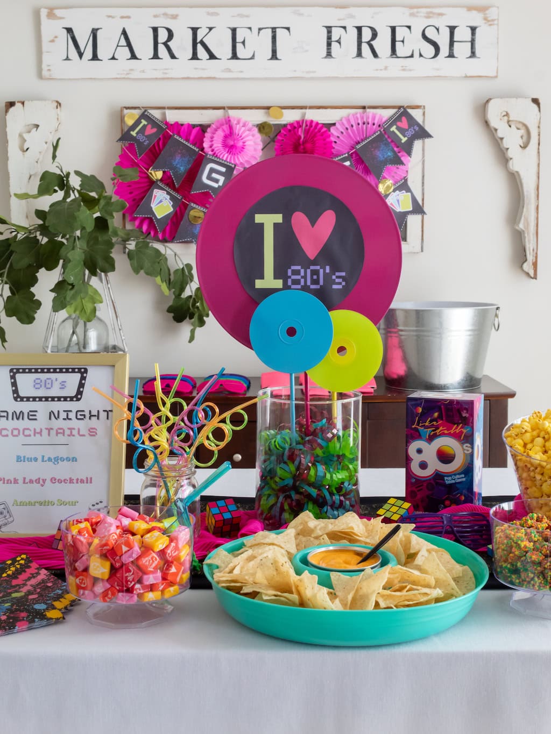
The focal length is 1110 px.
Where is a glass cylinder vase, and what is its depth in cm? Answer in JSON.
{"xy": [307, 455], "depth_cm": 167.1}
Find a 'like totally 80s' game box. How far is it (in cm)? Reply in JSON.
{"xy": [444, 450], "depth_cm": 176.3}
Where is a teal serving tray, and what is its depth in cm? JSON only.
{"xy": [347, 619], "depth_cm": 134.4}
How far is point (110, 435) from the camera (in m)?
1.755
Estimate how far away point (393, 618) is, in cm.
134.7
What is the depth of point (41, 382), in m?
1.779
